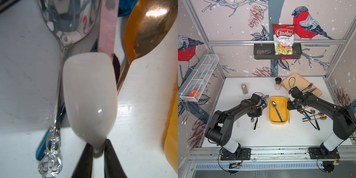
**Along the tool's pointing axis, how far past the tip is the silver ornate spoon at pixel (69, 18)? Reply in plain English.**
Close to 3.0 centimetres.

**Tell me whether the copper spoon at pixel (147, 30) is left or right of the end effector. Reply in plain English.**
Right, that's it.

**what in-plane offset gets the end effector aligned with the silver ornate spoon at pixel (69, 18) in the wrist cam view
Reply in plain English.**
Shift it 2.2 centimetres to the left and 9.8 centimetres up.

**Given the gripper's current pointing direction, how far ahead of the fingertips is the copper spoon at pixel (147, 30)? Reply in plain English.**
Estimated 3.3 centimetres.

